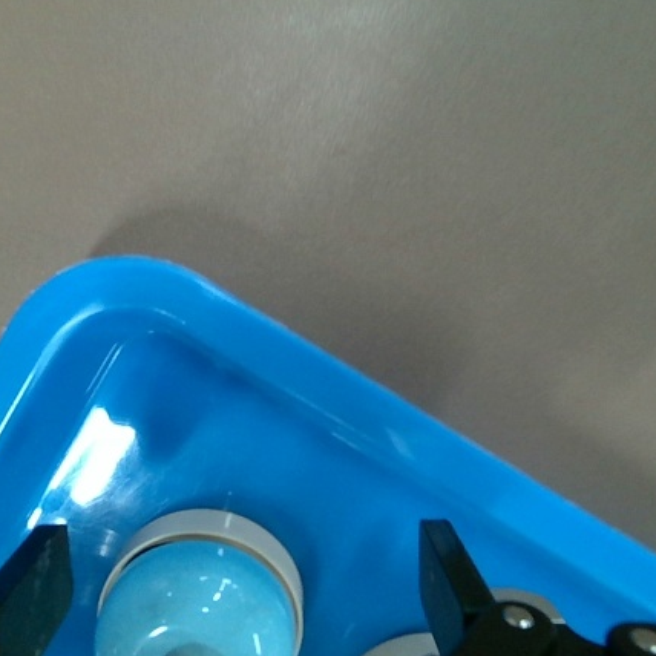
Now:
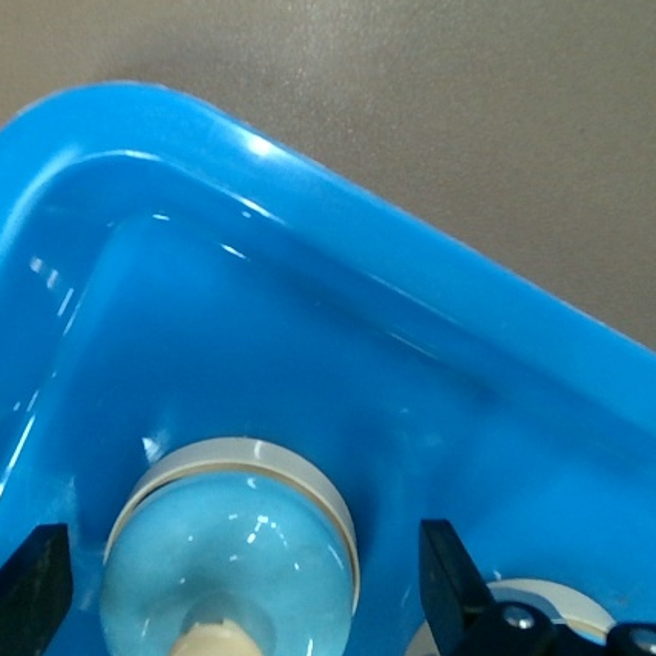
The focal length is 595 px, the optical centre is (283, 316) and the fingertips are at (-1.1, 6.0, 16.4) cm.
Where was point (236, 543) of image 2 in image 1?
[205, 600]
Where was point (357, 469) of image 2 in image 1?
[306, 538]
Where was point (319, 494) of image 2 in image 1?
[273, 561]
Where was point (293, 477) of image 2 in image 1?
[254, 547]
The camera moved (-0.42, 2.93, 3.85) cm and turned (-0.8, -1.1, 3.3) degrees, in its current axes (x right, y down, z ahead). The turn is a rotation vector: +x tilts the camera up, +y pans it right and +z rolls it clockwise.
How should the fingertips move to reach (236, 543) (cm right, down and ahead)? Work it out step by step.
Match in image 1: (205, 600)
Lens distortion: small
Corrected for the turn = (205, 600) rotated by (0.8, 1.1, -3.3) degrees = (233, 593)
Shift in y = 593 − 543 = 50 px
Pixels from centre = 593 − 316 = 277 px
Depth = (focal length × move down − pixels from centre × move ahead) / shift = (595 × 2.93 − 277 × 3.85) / 50 = (1743.35 − 1066.45) / 50 = 676.9 / 50 = 13.5 cm
Right of the camera = (x − centre x) × depth / focal length = (236 − 283) × 13.5 / 595 = -1.1 cm
Down from the camera = (y − centre y) × depth / focal length = (543 − 316) × 13.5 / 595 = 5.2 cm
From the fingertips = (right, down, depth) − fingertips = (-1.1, 5.2, 13.5) − (-1.1, 6.0, 16.4) = (0.0, -0.8, -2.9) cm
Between the fingers? maybe
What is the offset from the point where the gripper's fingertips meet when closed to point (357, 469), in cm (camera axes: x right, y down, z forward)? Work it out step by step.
Match in image 1: (306, 538)
Lens distortion: small
Corrected for the turn = (306, 538) rotated by (0.8, 1.1, -3.3) degrees = (330, 527)
Shift in y = 527 − 469 = 58 px
Pixels from centre = 527 − 316 = 211 px
Depth = (focal length × move down − pixels from centre × move ahead) / shift = (595 × 2.93 − 211 × 3.85) / 58 = (1743.35 − 812.35) / 58 = 931 / 58 = 16.1 cm
Right of the camera = (x − centre x) × depth / focal length = (357 − 283) × 16.1 / 595 = 2.0 cm
Down from the camera = (y − centre y) × depth / focal length = (469 − 316) × 16.1 / 595 = 4.1 cm
From the fingertips = (right, down, depth) − fingertips = (2.0, 4.1, 16.1) − (-1.1, 6.0, 16.4) = (3.1, -1.9, -0.3) cm
Between the fingers? no
